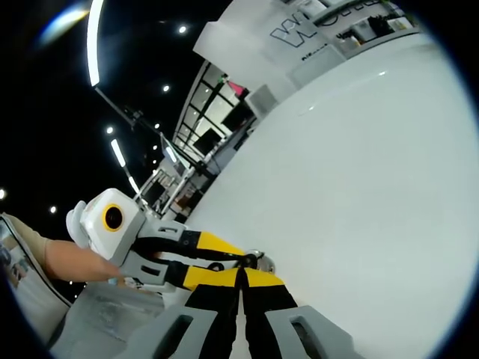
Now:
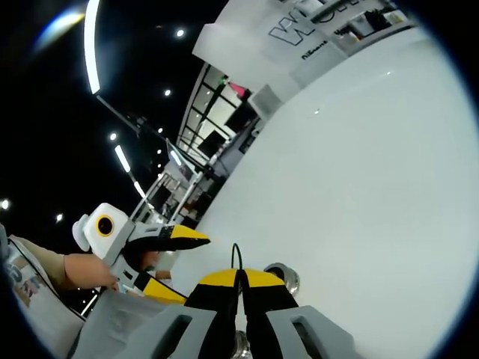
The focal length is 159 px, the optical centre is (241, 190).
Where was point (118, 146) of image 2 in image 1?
[114, 140]
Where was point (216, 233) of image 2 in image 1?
[203, 226]
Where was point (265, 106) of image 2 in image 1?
[261, 105]
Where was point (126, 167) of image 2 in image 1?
[122, 161]
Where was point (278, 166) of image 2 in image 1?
[266, 161]
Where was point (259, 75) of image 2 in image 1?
[258, 75]
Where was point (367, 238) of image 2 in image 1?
[347, 229]
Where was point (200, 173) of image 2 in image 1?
[192, 168]
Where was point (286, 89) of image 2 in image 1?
[283, 89]
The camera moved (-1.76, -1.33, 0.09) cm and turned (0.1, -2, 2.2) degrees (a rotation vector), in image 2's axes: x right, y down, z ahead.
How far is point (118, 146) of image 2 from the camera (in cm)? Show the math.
In image 1: (114, 140)
Lens distortion: too large to triangulate
Depth by eye: about 197.1 cm
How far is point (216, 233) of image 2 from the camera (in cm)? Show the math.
In image 1: (203, 226)
Lens distortion: small
Corrected for the turn = (203, 226) rotated by (-0.1, 2, -2.2) degrees = (210, 227)
Disparity in x = 210 - 216 = -6 px, too small to triangulate
Depth by eye: about 38.8 cm
